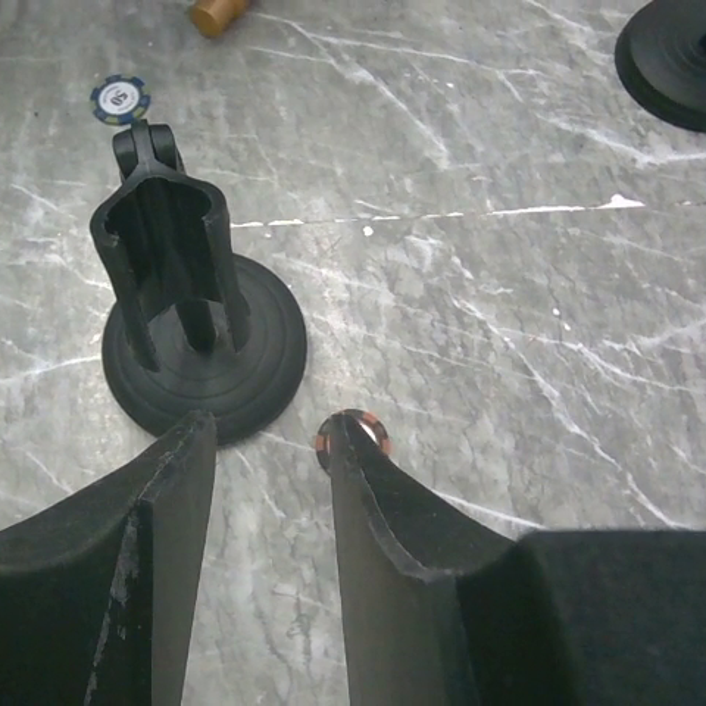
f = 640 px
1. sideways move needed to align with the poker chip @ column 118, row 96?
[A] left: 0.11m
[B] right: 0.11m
[A] left: 0.11m
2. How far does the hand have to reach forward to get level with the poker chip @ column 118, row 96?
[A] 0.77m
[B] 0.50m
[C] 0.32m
[C] 0.32m
